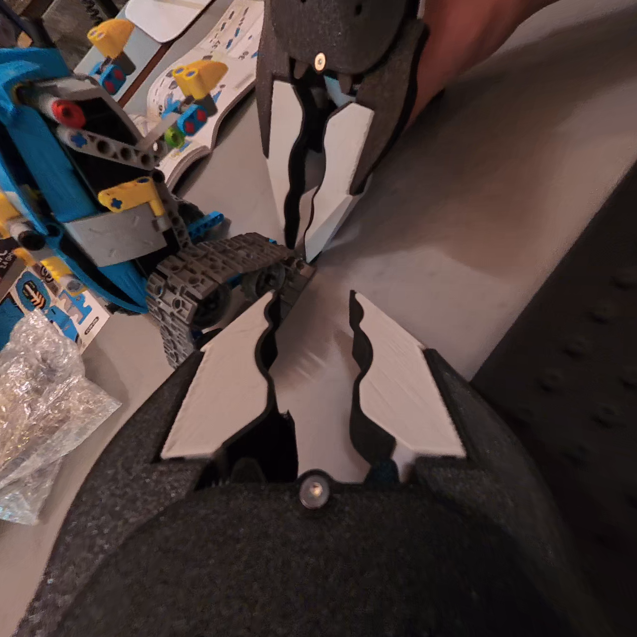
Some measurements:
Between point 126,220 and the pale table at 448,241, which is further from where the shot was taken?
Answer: pale table at 448,241
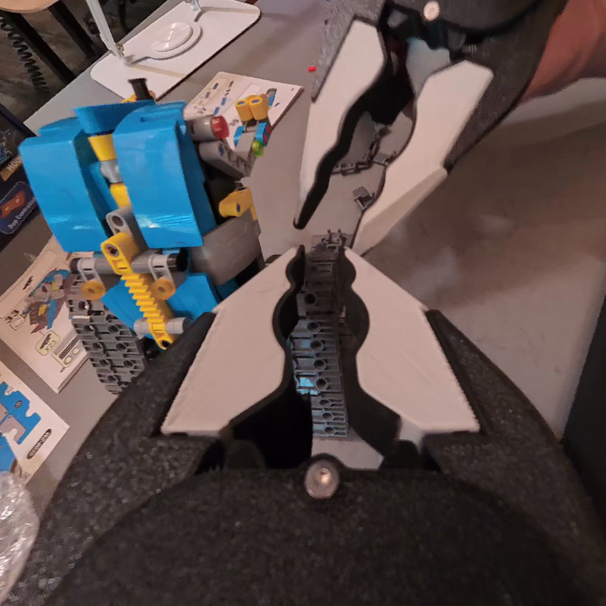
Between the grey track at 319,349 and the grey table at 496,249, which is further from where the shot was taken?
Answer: grey table
